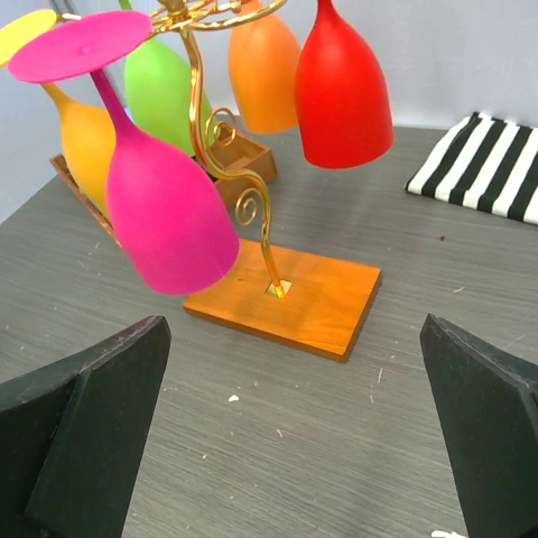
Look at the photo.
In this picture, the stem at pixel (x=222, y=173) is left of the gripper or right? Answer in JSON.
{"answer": "left"}

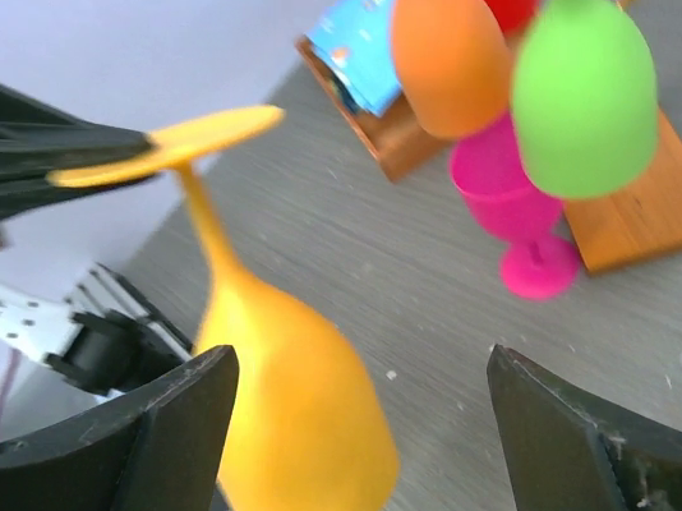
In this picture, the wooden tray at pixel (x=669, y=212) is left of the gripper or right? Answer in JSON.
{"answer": "right"}

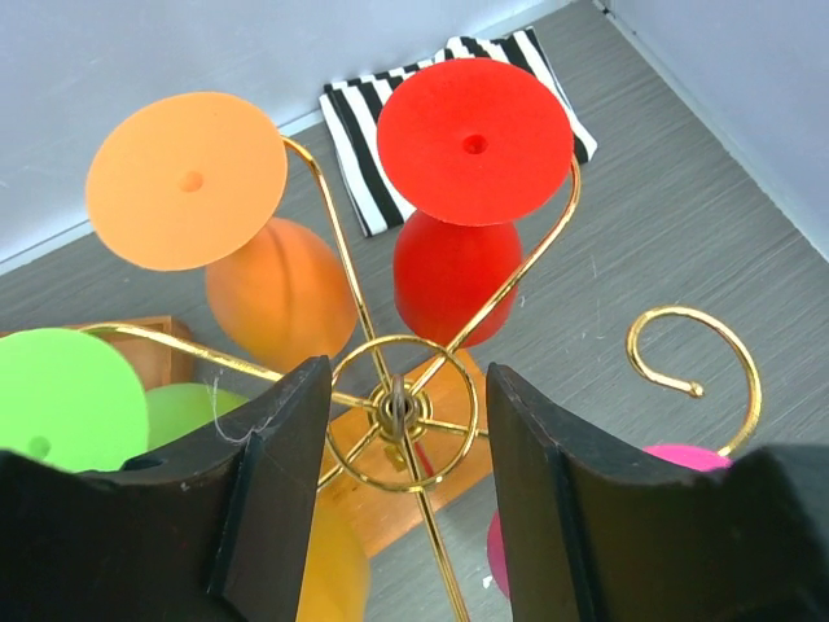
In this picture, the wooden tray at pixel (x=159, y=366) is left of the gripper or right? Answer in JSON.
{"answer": "left"}

